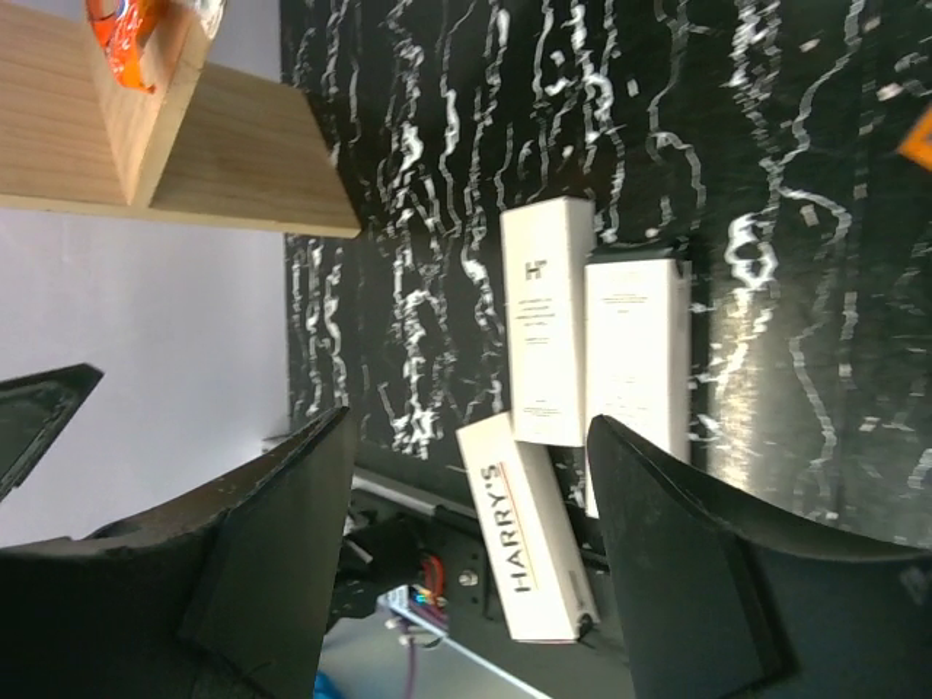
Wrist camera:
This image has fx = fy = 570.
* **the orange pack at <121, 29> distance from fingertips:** 338mm
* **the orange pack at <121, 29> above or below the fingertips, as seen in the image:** above
